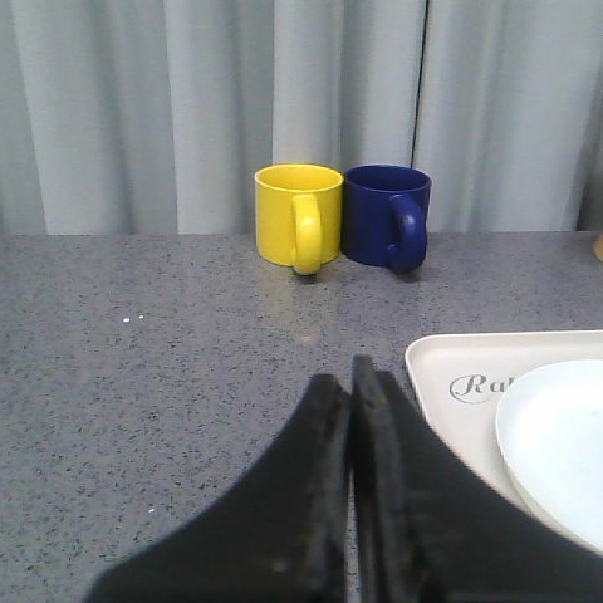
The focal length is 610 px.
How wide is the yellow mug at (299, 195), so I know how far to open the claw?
About 0.082 metres across.
